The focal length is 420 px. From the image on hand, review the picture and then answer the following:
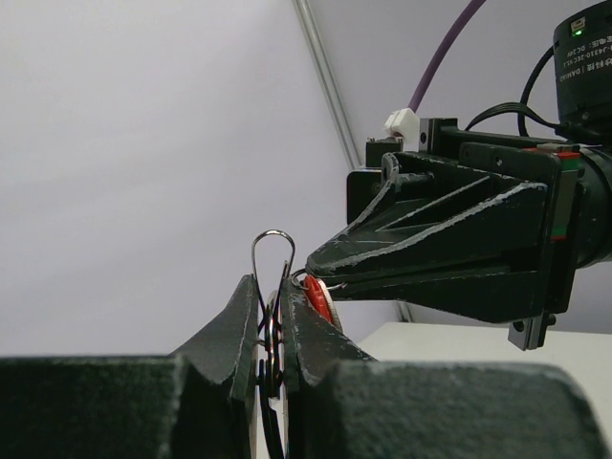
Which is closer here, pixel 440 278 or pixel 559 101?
pixel 440 278

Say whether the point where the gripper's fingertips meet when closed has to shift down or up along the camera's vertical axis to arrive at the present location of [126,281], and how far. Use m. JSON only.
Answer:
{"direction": "down", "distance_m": 0.067}

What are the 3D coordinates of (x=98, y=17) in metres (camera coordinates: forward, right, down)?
(0.671, -0.347, -0.355)

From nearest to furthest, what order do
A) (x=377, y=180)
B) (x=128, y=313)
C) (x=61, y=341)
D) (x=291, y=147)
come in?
(x=377, y=180) < (x=61, y=341) < (x=128, y=313) < (x=291, y=147)

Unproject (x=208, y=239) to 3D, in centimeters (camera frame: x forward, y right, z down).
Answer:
(77.5, -18.4, 1.9)

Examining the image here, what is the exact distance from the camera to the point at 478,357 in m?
0.78

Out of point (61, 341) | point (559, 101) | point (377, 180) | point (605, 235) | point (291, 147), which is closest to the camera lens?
point (605, 235)

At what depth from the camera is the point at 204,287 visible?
2.498ft

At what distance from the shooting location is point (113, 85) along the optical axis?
67.8 centimetres

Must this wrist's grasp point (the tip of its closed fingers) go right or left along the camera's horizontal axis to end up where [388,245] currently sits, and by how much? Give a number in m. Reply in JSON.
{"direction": "right", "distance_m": 0.039}

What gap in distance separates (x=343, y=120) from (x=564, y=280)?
35.10 inches

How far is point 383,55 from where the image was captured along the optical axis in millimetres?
891

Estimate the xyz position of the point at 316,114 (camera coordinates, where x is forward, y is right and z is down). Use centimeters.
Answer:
(97.6, 2.2, -26.9)

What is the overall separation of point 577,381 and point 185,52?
2.796 feet

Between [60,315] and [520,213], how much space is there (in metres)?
0.65

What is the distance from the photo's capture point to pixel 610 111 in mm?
207

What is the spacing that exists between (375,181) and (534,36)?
59.0 centimetres

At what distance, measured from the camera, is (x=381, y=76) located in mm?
911

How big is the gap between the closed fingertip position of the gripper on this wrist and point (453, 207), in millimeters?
76

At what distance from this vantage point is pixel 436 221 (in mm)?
166

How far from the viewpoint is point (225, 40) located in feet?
2.73

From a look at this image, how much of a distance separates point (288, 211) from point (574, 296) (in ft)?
1.86

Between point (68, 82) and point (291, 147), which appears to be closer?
point (68, 82)

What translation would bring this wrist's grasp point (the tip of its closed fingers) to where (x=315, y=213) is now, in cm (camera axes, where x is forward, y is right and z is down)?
(79.9, 3.0, -5.5)

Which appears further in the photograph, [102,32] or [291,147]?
[291,147]

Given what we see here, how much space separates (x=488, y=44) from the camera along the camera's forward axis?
73.9 cm

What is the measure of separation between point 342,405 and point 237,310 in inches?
3.01
